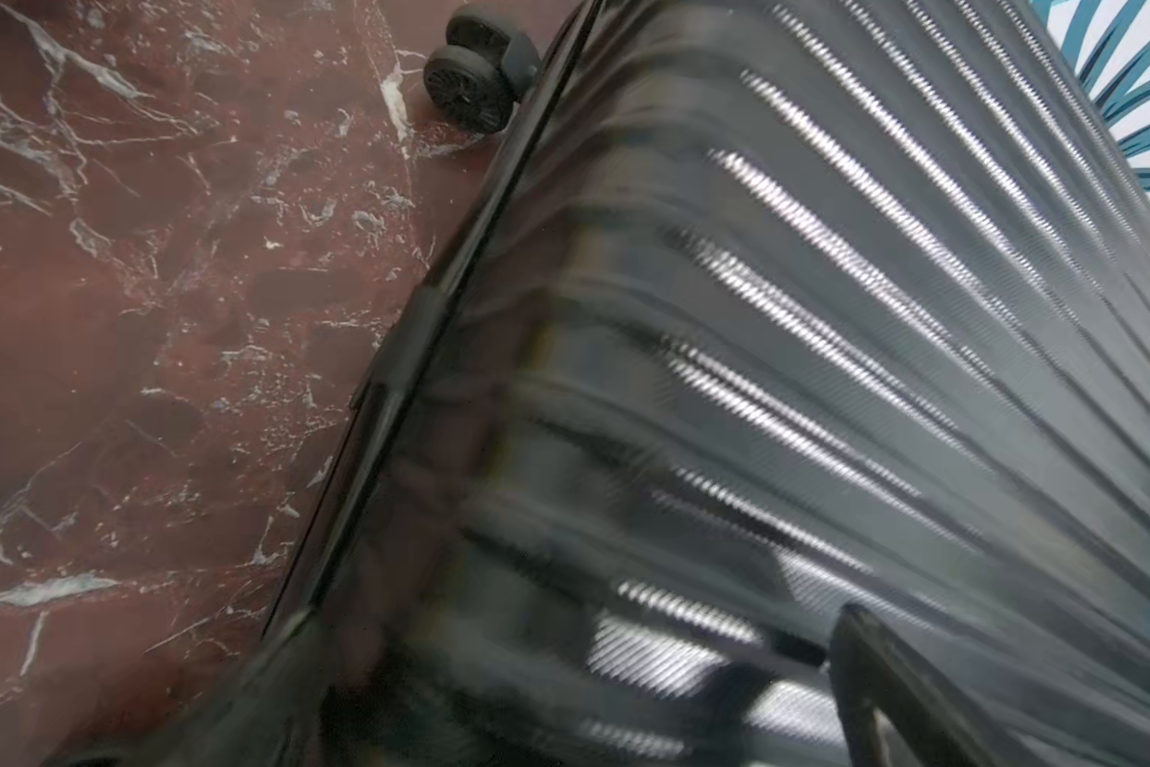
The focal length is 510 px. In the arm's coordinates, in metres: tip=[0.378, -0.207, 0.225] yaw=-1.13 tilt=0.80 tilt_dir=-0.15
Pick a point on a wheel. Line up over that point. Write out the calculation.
Wheel: at (466, 85)
Spot straight below the gripper: (387, 499)
Error right in the picture ≈ 0.023 m
Error up in the picture ≈ 0.209 m
Picture right, in the arm's axes = (cos(yaw), sin(yaw)) = (cos(-1.13), sin(-1.13)) = (0.427, -0.904)
Picture up, in the arm's axes = (-sin(yaw), cos(yaw)) = (0.904, 0.427)
Move = error right × picture right + error up × picture up = 0.023 × (0.427, -0.904) + 0.209 × (0.904, 0.427) = (0.199, 0.068) m
New position = tip + move = (0.378, -0.207) + (0.199, 0.068) = (0.577, -0.139) m
Distance to move = √(0.199² + 0.068²) = 0.210 m
Lined up to begin with (within 0.02 m)? 0.210 ≥ 0.02, so no
